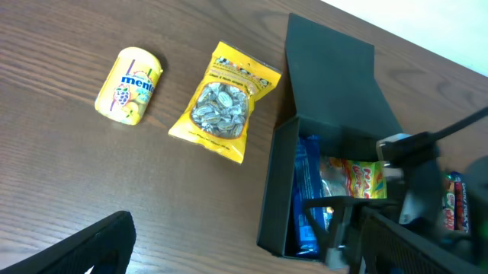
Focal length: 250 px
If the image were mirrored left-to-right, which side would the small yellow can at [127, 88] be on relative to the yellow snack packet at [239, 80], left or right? right
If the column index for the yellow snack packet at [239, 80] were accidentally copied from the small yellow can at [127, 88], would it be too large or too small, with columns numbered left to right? too small
